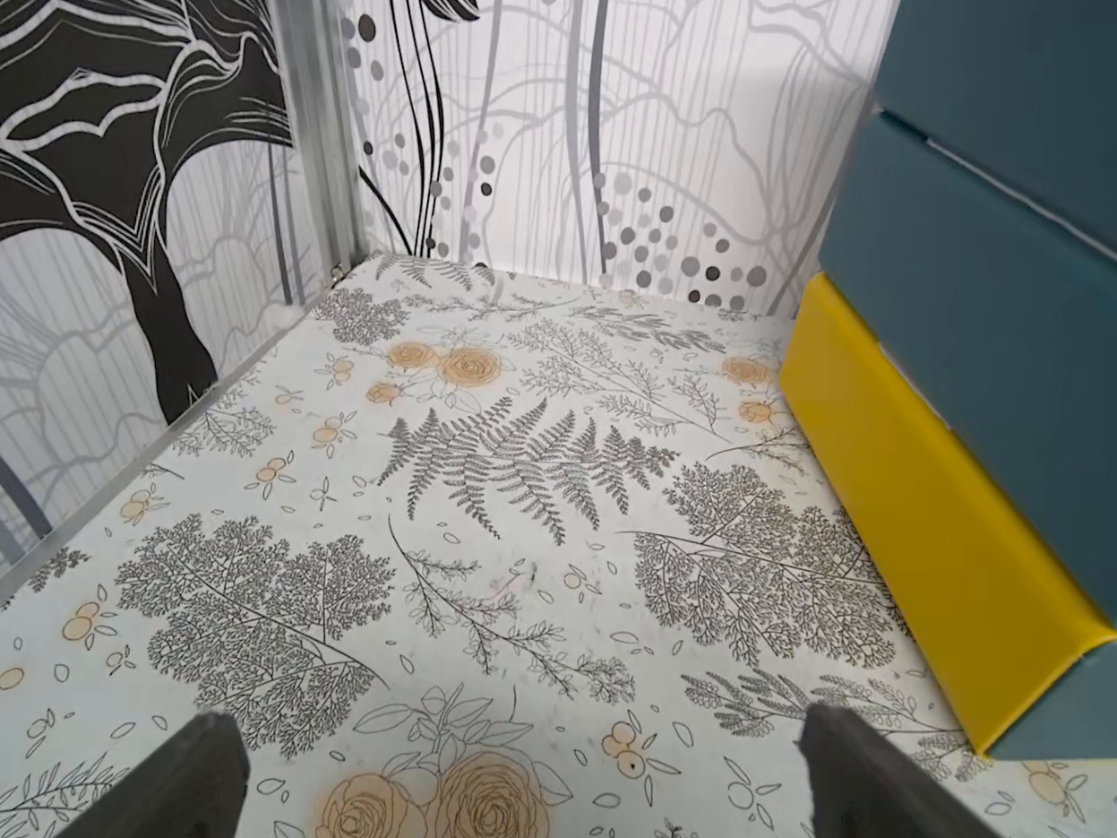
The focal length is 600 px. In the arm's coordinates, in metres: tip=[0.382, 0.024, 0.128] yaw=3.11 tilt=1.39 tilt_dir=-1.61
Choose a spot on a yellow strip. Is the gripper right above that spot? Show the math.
Yellow strip: pixel (1004, 623)
Going straight down, the gripper lands: below the picture
Offset right in the picture: about 0.160 m
Offset up in the picture: about 0.065 m
Picture right, in the arm's axes = (cos(yaw), sin(yaw)) = (cos(3.11), sin(3.11)) = (-1.000, 0.032)
Picture up, in the arm's axes = (-sin(yaw), cos(yaw)) = (-0.032, -1.000)
Move = offset right * picture right + offset up * picture up = 0.160 * (-1.000, 0.032) + 0.065 * (-0.032, -1.000) = (-0.162, -0.060) m
Goal = tip + move = (0.382, 0.024) + (-0.162, -0.060) = (0.220, -0.036) m
Distance to move = sqrt((-0.162)^2 + (-0.060)^2) = 0.173 m
Lined up (within 0.02 m)? 0.173 >= 0.02, so no
